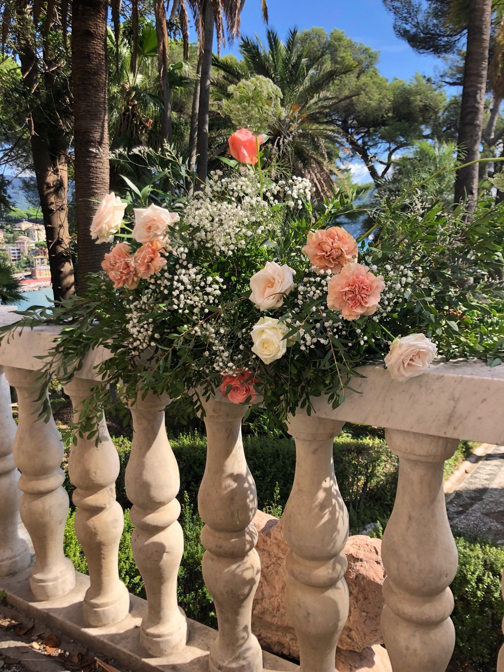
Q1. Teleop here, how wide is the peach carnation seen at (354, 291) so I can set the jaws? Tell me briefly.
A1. Somewhere near 7.8 cm.

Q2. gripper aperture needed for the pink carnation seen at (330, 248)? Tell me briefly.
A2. It measures about 6.9 cm.

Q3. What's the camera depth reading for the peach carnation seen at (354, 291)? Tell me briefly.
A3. About 110.5 cm.

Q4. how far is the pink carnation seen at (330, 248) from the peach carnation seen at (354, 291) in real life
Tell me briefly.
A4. It comes to 7.7 cm.

